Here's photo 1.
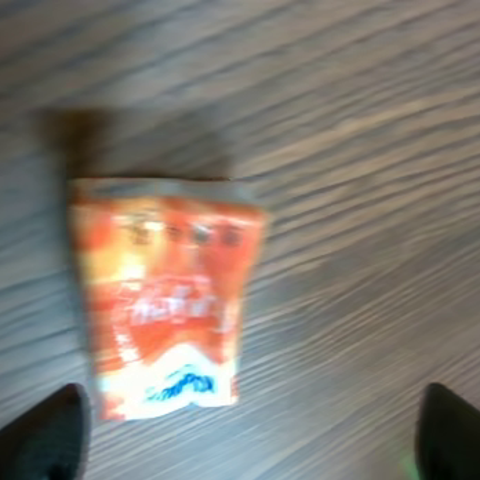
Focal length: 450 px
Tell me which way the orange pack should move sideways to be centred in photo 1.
right
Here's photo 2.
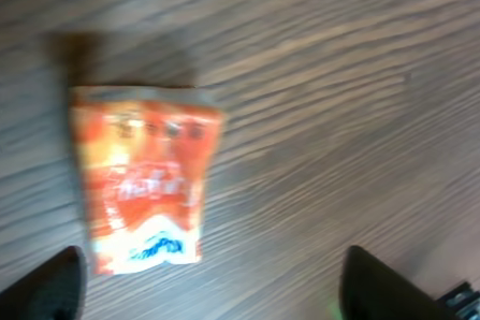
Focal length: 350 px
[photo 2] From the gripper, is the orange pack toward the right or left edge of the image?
left
